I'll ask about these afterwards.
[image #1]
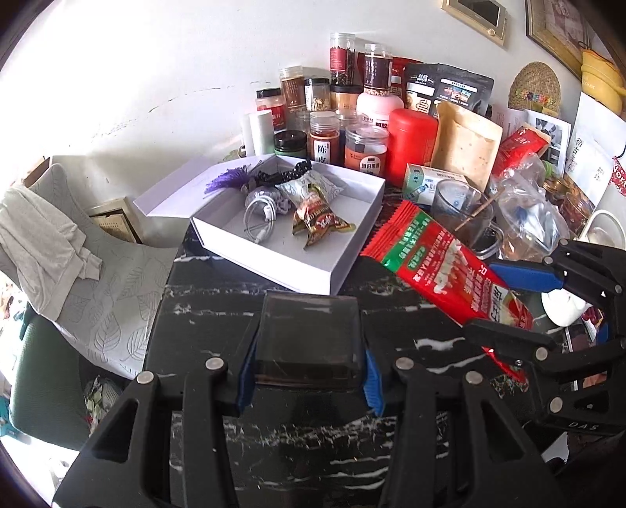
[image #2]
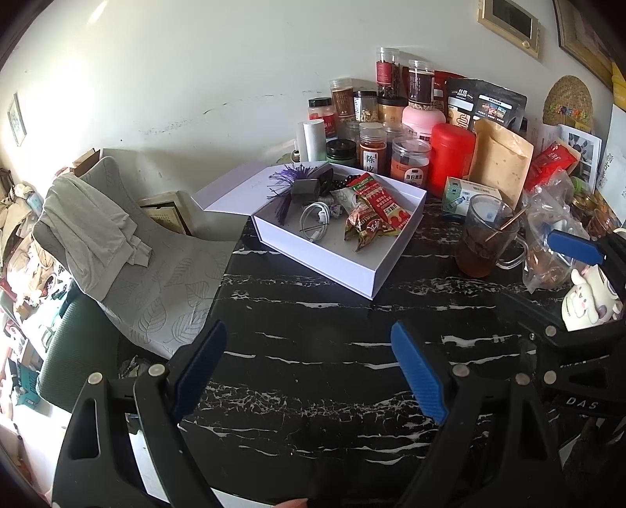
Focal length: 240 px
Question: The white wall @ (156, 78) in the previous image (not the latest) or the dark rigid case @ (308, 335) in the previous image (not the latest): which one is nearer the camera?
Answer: The dark rigid case is closer.

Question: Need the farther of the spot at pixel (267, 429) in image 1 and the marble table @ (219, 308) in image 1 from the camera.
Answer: Farther: the marble table @ (219, 308) in image 1

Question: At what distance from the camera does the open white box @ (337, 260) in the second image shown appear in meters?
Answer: Roughly 0.319 m from the viewpoint.

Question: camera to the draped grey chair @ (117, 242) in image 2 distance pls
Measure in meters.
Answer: The draped grey chair @ (117, 242) in image 2 sits about 0.648 m away.

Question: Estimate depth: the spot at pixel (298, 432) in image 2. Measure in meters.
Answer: It's 0.213 m away.

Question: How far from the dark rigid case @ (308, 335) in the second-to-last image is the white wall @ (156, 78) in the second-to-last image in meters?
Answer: It's about 0.739 m.

